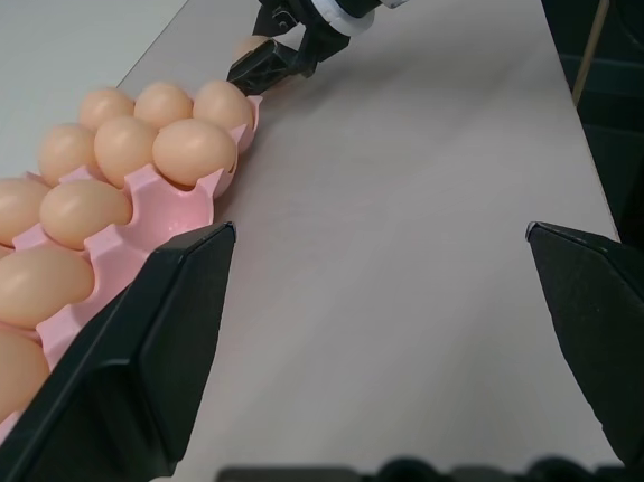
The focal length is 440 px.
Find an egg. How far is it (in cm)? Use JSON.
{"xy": [190, 149], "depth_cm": 25.0}
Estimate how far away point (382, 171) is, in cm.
27.8
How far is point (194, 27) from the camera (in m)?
0.473
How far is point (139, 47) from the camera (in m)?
0.458
